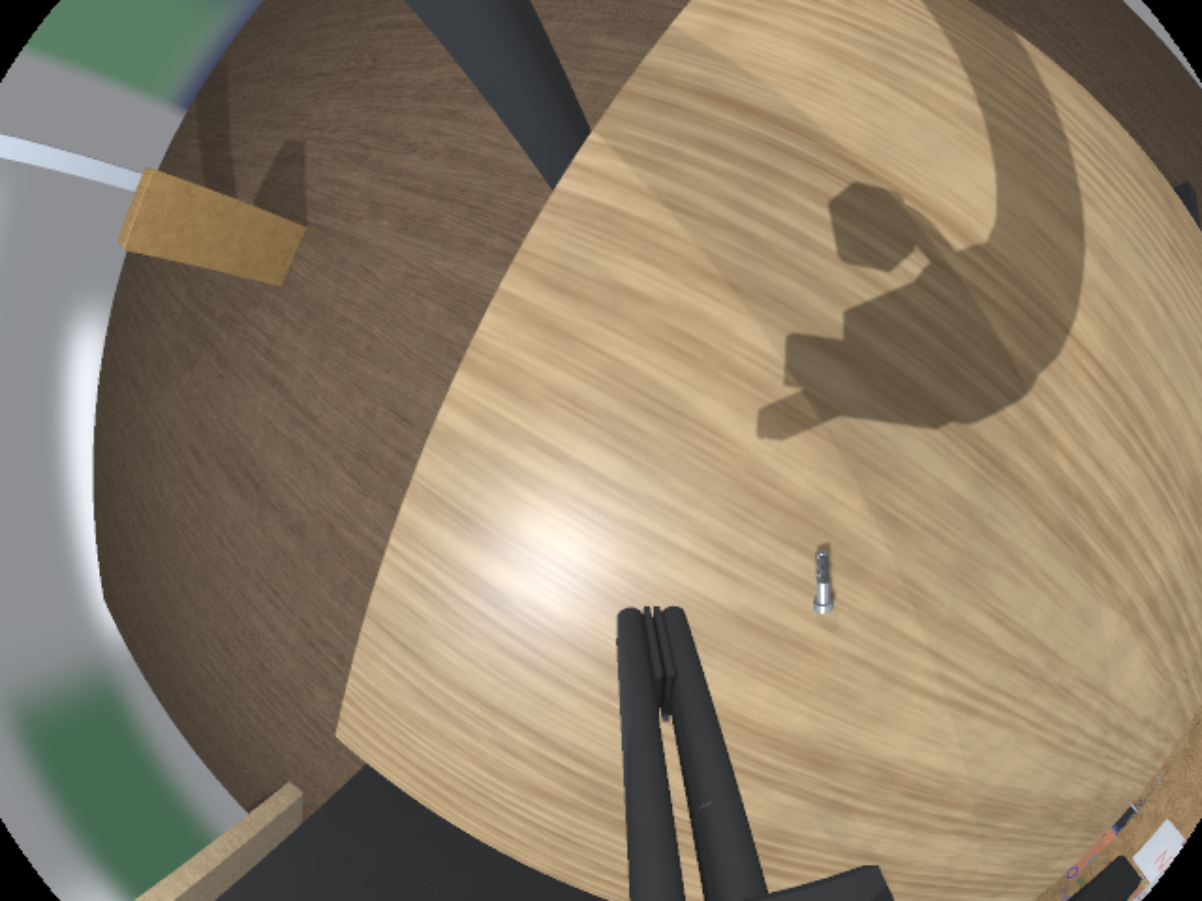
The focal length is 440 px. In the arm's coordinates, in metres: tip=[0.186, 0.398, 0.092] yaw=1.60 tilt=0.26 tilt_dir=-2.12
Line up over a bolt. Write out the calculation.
Bolt: at (823, 584)
Where the gripper would land: (675, 519)
Error right in the image ≈ 0.066 m
Error up in the image ≈ -0.026 m
Image right, in the arm's axes = (cos(yaw), sin(yaw)) = (cos(1.60), sin(1.60)) = (-0.029, 1.000)
Image up, in the arm's axes = (-sin(yaw), cos(yaw)) = (-1.000, -0.029)
Move = error right * image right + error up * image up = 0.066 * (-0.029, 1.000) + (-0.026) * (-1.000, -0.029) = (0.024, 0.067) m
Target = tip + move = (0.186, 0.398) + (0.024, 0.067) = (0.210, 0.465) m
Length of the move = sqrt(0.024^2 + 0.067^2) = 0.071 m
Lined up to begin with (within 0.02 m)? 0.071 >= 0.02, so no
